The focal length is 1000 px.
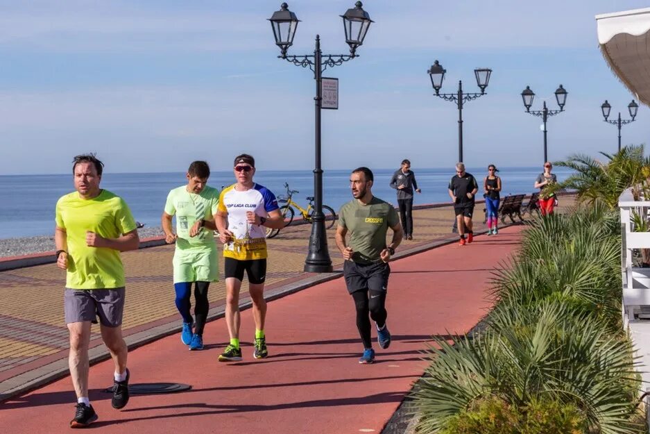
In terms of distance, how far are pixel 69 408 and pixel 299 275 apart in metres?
8.82

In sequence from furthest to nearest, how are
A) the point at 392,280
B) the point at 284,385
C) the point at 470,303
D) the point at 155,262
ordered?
the point at 155,262 > the point at 392,280 > the point at 470,303 > the point at 284,385

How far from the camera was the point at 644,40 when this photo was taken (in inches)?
268

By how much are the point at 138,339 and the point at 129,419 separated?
3.11m

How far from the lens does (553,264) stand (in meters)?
11.3

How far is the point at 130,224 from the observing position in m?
7.04

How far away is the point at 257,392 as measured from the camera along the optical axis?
782 centimetres

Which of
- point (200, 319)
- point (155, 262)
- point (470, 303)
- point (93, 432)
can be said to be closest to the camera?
point (93, 432)

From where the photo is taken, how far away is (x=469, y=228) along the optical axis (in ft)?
74.0

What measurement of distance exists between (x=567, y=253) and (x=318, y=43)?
7190 millimetres

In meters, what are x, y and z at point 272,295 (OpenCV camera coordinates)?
(-0.70, 1.05, 13.38)

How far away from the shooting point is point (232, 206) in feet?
29.3

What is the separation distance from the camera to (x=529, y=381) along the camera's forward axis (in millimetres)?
6098

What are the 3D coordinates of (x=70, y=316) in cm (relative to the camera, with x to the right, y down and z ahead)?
(-175, 69, 687)

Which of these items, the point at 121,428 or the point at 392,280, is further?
the point at 392,280

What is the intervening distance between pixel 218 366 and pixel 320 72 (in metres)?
9.21

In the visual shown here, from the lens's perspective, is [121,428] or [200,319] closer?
[121,428]

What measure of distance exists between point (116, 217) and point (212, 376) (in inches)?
80.6

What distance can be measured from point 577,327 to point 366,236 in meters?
2.26

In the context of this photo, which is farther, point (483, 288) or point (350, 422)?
point (483, 288)

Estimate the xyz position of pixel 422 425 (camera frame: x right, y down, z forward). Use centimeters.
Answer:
(61, 131, 629)

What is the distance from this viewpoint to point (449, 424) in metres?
5.78

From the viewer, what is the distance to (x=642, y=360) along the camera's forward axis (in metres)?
7.36
